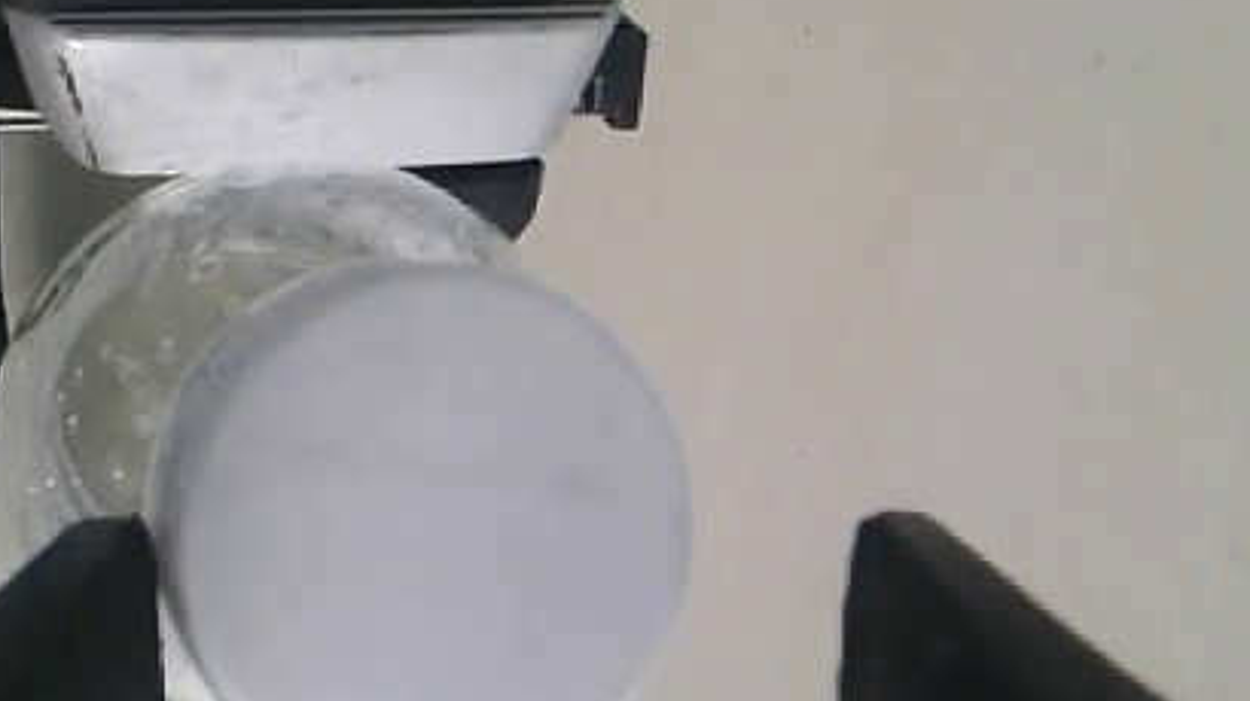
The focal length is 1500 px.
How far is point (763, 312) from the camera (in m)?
0.38
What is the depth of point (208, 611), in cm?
10.4
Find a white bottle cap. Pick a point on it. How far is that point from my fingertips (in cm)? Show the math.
Where the fingertips would meet: at (511, 631), depth: about 12.0 cm
White bottle cap: at (425, 519), depth: about 10.8 cm
Forward = object depth - fingertip depth = 10.8 - 12.0 = -1.2 cm
Right of the fingertips: about -0.6 cm
Down from the fingertips: about -1.1 cm
Straight-line distance = sqrt(forward^2 + right^2 + down^2) = sqrt((-1.2)^2 + (-0.6)^2 + (-1.1)^2) = 1.7 cm
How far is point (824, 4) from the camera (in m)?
0.39
